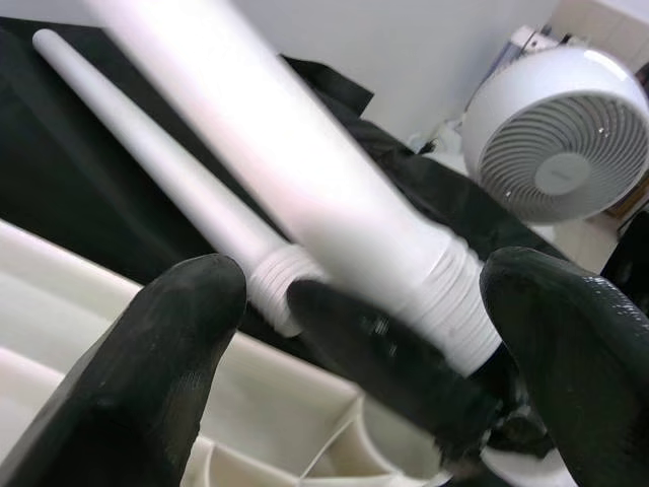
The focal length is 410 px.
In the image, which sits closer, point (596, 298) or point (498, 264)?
point (596, 298)

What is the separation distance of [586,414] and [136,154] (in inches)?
11.94

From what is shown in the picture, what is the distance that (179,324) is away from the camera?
68mm

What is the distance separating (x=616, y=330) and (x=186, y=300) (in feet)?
0.231

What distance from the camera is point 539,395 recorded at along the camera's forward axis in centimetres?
7.9

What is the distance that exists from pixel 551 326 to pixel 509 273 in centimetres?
1.4

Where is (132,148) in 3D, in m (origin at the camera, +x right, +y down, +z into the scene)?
(-0.140, -0.067, 0.298)

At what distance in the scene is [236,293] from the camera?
91 millimetres

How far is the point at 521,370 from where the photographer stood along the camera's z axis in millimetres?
87

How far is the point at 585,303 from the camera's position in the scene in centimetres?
6.8

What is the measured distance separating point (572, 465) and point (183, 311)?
0.071m

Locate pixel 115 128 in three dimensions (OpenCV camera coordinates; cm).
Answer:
(-15.9, -8.5, 30.9)

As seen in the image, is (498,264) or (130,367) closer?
(130,367)

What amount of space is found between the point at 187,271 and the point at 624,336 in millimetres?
77

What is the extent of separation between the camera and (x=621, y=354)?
6.2 cm

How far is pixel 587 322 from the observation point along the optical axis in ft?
0.220

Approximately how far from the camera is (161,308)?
69mm

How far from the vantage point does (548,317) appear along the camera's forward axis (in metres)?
0.076

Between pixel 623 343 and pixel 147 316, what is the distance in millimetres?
74

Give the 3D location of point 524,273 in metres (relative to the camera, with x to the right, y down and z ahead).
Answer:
(0.039, 0.006, 0.082)
